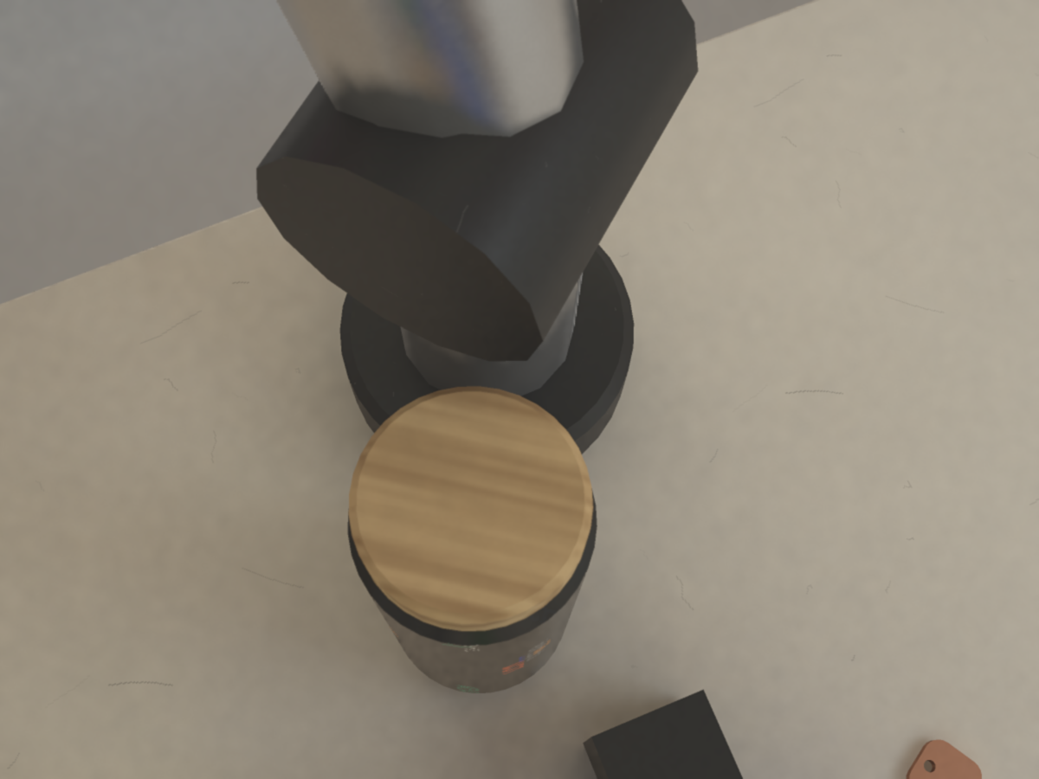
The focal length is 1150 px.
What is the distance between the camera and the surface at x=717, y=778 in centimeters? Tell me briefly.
Estimated at 34.8 cm.
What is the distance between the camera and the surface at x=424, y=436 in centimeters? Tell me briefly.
Estimated at 26.7 cm.
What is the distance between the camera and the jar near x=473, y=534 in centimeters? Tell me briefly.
Estimated at 26.0 cm.
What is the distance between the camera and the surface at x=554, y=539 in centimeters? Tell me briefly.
Estimated at 25.9 cm.
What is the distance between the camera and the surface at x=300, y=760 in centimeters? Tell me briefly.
Estimated at 38.4 cm.
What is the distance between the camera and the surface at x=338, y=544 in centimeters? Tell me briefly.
Estimated at 40.9 cm.
